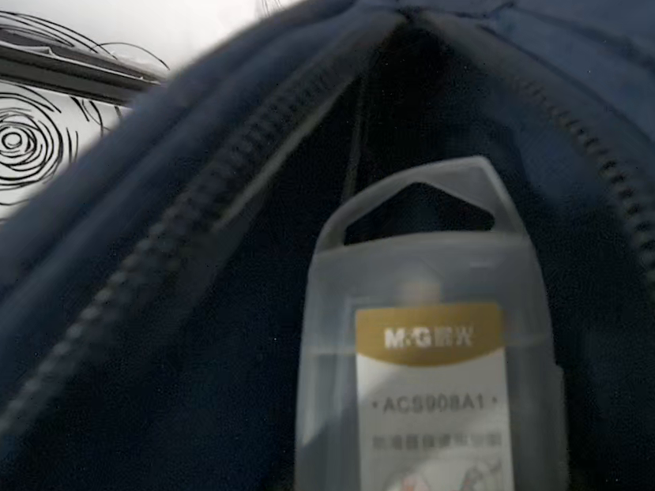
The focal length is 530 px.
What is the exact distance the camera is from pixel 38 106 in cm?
73.8

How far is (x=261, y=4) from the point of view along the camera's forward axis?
0.643m

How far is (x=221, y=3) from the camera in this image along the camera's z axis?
65.2 centimetres

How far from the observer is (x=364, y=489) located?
0.074m

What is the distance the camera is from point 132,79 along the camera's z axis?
30.47 inches

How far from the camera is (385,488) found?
7.3cm

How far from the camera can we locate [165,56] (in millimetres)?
757

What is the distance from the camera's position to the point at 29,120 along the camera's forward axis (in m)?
0.730
